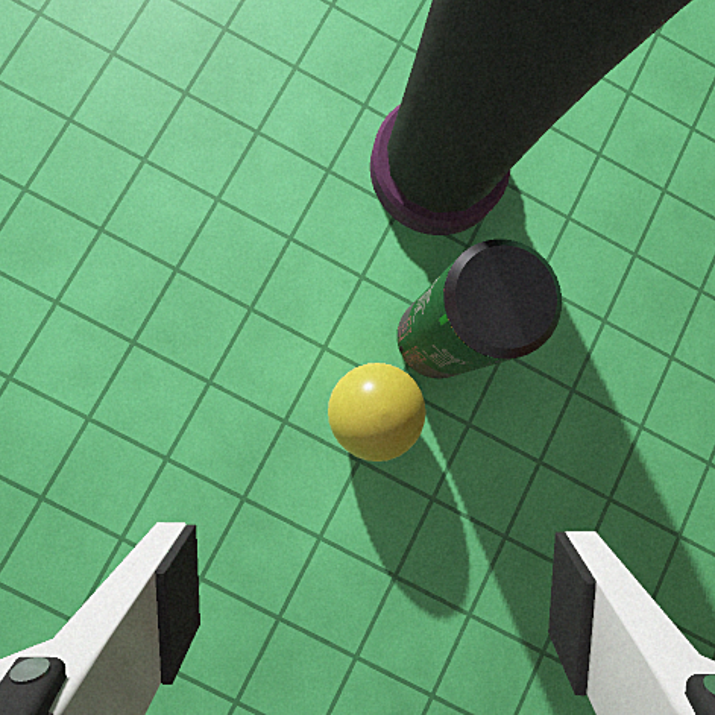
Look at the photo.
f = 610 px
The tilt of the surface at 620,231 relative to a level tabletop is 0 deg.
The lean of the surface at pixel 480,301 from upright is 90 deg.
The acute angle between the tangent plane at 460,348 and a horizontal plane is 89 deg.
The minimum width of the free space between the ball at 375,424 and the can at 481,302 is 0.9 centimeters.
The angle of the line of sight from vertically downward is 8 deg.
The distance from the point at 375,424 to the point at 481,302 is 10.0 centimeters.
